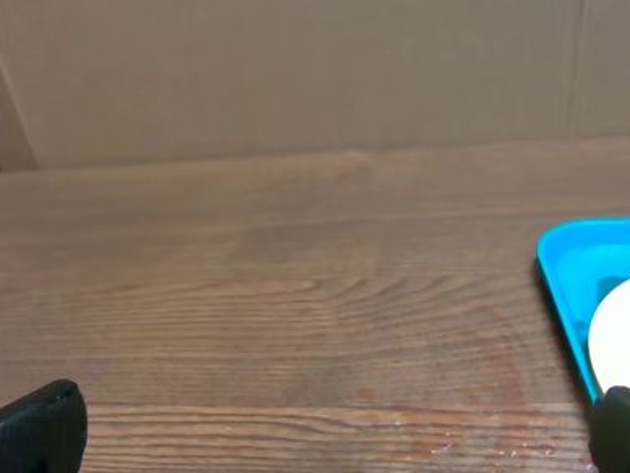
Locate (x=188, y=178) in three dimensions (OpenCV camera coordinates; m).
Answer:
(-0.143, -0.066, 0.607)

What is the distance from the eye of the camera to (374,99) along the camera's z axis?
0.592 metres

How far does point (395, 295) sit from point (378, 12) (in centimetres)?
32.4

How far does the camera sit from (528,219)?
17.45 inches

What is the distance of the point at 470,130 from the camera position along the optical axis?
0.593 metres

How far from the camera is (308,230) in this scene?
1.564 ft

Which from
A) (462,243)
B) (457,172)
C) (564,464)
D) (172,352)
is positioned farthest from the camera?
(457,172)

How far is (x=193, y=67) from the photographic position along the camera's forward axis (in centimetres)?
60.8

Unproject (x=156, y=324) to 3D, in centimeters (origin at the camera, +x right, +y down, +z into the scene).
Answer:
(-11.5, 6.4, 39.2)

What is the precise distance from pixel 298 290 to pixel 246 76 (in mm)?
308

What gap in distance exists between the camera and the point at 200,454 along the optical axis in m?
0.290

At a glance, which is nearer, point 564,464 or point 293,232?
point 564,464

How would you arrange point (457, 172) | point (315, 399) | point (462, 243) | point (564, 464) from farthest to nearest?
point (457, 172)
point (462, 243)
point (315, 399)
point (564, 464)

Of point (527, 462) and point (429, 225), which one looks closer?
point (527, 462)

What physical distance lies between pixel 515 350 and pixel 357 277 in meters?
0.132

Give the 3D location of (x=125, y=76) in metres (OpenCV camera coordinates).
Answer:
(-0.223, -0.189, 0.628)

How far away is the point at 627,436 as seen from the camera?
0.084 metres

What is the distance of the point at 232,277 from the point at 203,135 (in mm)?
279

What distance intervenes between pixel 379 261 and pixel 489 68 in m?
0.279

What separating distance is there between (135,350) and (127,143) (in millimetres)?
379

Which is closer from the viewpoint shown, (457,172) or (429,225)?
(429,225)

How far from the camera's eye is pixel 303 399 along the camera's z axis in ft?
1.027

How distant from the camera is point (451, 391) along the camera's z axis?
302 millimetres
